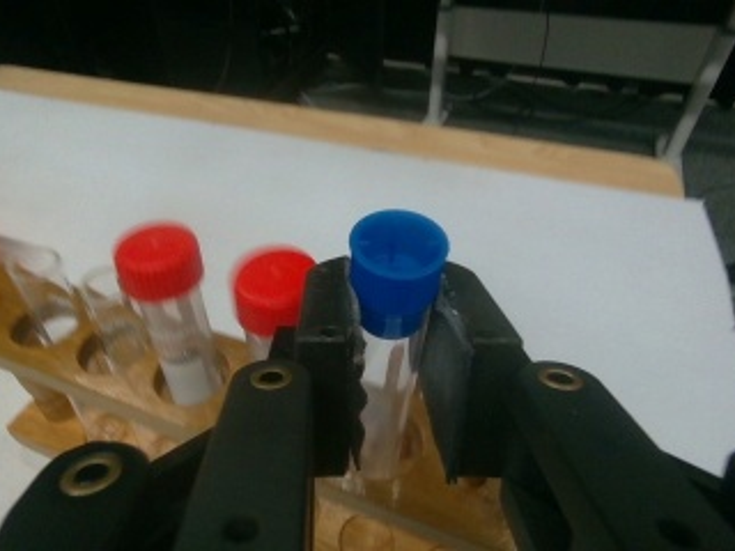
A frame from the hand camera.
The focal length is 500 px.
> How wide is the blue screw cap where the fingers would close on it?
0.6 in
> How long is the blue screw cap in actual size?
0.9 in
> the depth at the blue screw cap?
3.1 in
